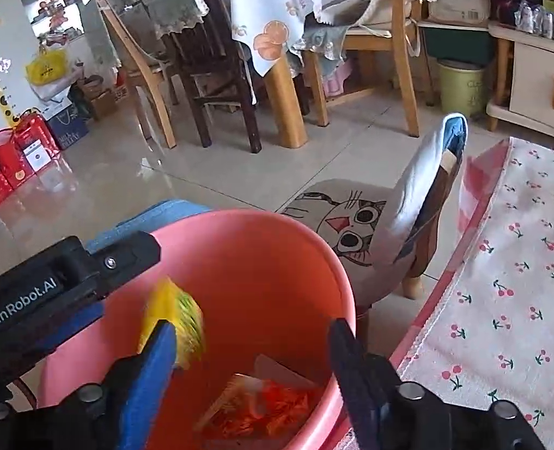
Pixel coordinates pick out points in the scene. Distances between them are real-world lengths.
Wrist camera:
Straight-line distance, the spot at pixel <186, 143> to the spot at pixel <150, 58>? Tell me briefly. Roughly 1.6 ft.
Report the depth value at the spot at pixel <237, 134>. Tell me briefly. Around 5.2 ft.
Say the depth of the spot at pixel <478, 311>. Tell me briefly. 0.6 ft from the camera.
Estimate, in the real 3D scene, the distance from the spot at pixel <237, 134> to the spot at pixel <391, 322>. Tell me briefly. Close to 3.9 ft.
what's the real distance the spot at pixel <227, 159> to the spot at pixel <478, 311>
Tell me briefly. ~4.3 ft
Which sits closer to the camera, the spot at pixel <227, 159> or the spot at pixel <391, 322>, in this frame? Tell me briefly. The spot at pixel <391, 322> is closer.
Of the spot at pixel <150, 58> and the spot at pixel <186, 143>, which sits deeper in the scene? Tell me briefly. The farther one is the spot at pixel <186, 143>.
